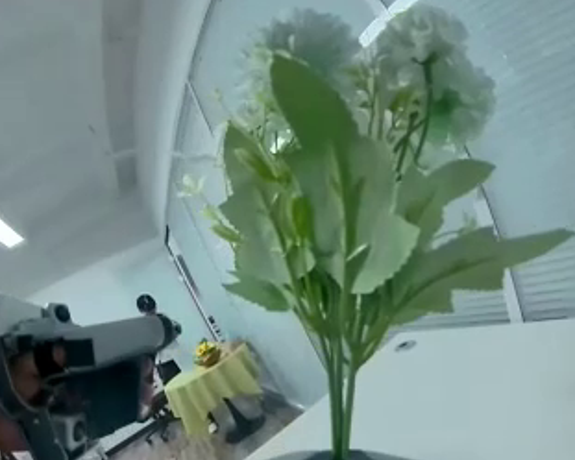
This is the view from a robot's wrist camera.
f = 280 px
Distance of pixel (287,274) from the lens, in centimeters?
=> 10.9
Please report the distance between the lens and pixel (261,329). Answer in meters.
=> 2.007
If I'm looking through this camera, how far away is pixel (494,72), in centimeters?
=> 45.6
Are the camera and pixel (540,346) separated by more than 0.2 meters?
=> Yep.
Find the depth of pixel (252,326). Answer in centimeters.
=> 215.4
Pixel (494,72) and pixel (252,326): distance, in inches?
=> 83.9
